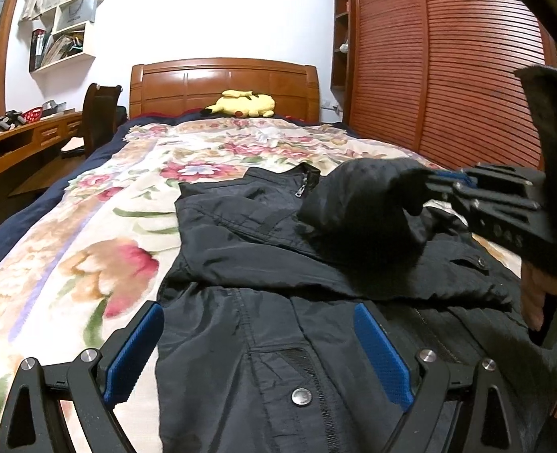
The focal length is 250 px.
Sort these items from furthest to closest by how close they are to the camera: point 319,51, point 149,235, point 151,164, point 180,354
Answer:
1. point 319,51
2. point 151,164
3. point 149,235
4. point 180,354

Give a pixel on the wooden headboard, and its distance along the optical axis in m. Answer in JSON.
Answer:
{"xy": [224, 85], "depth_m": 1.600}

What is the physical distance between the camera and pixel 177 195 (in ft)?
1.582

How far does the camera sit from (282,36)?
1.578 meters

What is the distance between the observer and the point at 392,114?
1285mm

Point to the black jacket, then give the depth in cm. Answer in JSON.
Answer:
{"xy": [264, 328], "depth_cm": 21.2}

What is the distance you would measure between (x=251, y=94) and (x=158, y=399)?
1.825 m

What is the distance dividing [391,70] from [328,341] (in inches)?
62.22

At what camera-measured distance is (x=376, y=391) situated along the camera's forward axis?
6.00 inches

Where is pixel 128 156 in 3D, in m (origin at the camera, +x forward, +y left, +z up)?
(0.811, 0.570, 0.281)

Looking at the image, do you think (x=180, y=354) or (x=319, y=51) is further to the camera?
(x=319, y=51)

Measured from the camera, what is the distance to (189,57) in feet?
4.852

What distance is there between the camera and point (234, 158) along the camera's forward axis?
0.789m

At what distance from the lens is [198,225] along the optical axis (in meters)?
0.325

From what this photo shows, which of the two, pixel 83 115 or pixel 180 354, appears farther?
pixel 83 115

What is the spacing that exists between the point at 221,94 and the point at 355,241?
1.715 meters

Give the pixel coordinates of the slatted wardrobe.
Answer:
(444, 68)

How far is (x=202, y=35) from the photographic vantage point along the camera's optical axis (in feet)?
4.649

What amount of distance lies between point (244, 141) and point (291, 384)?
106.1 centimetres

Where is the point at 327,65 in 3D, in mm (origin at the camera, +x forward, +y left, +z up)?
(1775, -437, 1373)

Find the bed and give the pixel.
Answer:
(43, 257)

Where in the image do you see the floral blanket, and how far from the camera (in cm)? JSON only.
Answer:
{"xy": [103, 208], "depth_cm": 40.8}

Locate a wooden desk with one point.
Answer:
(4,145)
